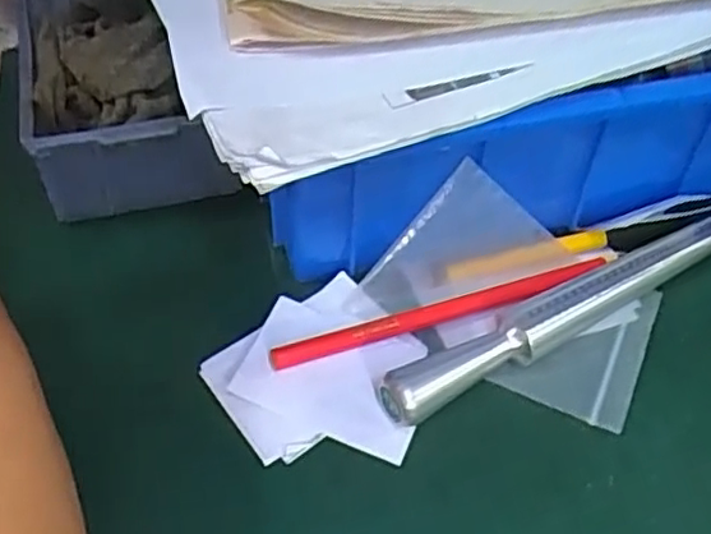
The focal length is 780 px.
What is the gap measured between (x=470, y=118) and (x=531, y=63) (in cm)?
3.8

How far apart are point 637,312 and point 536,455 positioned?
0.088m

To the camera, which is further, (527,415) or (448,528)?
(527,415)

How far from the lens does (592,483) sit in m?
0.294

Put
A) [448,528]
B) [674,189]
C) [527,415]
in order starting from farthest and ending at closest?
[674,189] > [527,415] > [448,528]

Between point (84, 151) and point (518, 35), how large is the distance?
0.190m

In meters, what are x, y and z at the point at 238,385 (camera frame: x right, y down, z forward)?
(-0.047, 0.047, 0.310)

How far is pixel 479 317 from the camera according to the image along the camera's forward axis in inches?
13.32

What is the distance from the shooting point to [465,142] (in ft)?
0.980

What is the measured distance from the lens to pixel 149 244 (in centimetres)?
37.2

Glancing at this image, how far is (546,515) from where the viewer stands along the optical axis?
0.936ft

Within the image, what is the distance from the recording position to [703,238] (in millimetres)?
354

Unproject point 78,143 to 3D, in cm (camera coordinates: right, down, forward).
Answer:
(-12.0, -5.3, 33.5)

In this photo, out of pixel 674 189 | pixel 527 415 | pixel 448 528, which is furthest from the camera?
pixel 674 189

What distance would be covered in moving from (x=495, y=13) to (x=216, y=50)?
0.374 feet

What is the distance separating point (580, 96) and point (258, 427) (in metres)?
0.179

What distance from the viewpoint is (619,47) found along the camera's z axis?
309mm

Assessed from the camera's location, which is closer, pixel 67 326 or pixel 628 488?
pixel 628 488

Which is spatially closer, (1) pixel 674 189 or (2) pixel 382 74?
(2) pixel 382 74

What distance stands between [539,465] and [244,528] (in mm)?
113

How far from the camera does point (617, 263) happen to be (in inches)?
13.32

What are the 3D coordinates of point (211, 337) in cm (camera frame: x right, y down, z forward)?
(-6.0, 3.0, 32.6)

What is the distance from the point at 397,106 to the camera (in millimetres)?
297
